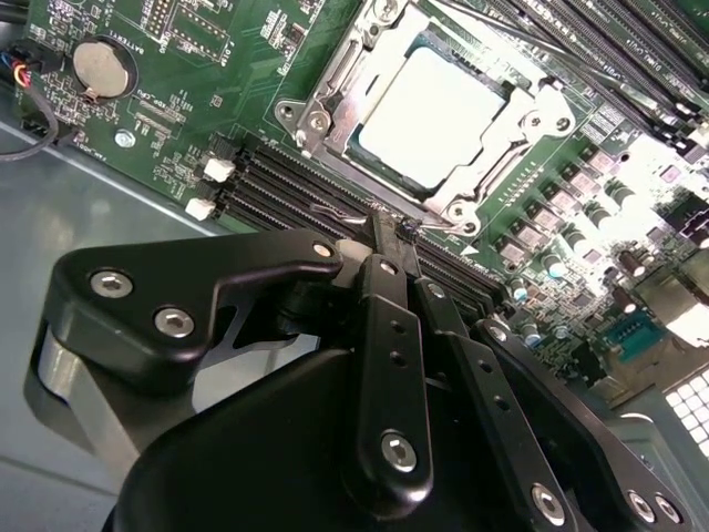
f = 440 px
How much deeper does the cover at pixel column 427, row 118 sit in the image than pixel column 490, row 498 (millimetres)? Depth difference is 97 millimeters.
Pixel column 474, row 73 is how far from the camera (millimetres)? Pixel column 474, row 73 sits about 159 millimeters away.
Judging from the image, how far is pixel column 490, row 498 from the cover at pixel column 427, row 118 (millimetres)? That's roughly 134 millimeters.
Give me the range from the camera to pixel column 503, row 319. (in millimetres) I'd estimate 208 millimeters.
